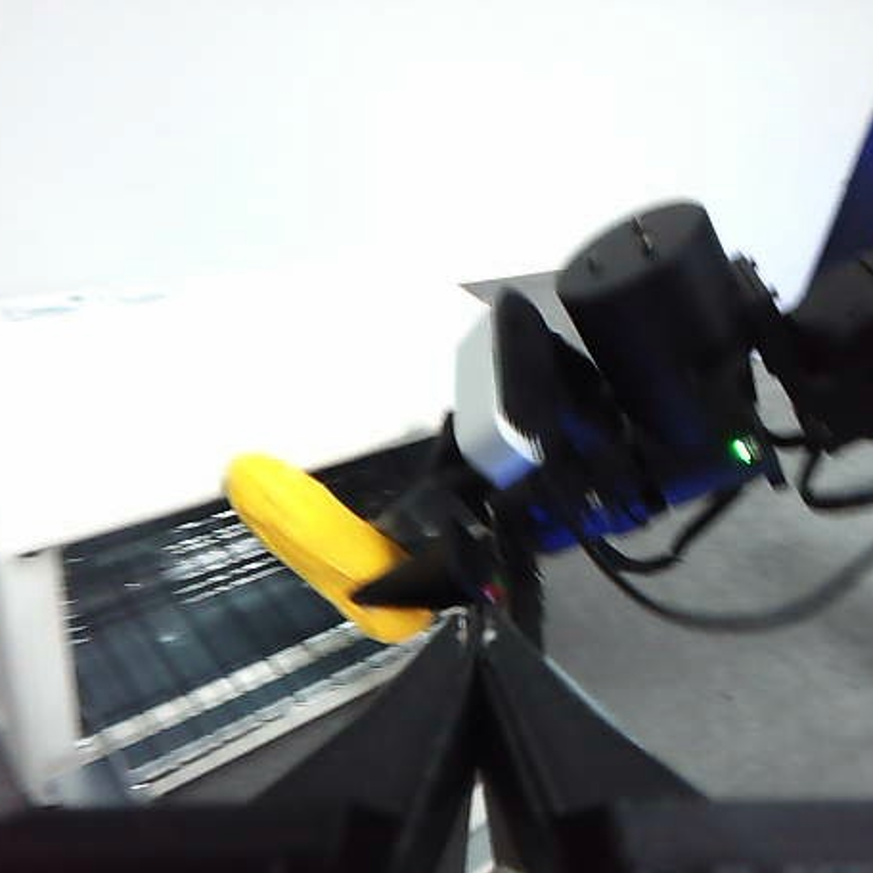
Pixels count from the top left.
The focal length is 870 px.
sideways offset the oven at (138, 383) vs gripper
Round it.
left 7 inches
Along the gripper's pointing direction, how far is the fingertip plane from the oven at (138, 383)? Round it.
around 13 inches
